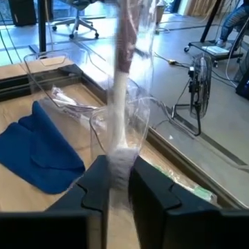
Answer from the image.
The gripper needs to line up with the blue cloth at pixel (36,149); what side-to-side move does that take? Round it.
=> left by 0.13 m
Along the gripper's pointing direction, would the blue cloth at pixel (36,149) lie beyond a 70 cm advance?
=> no
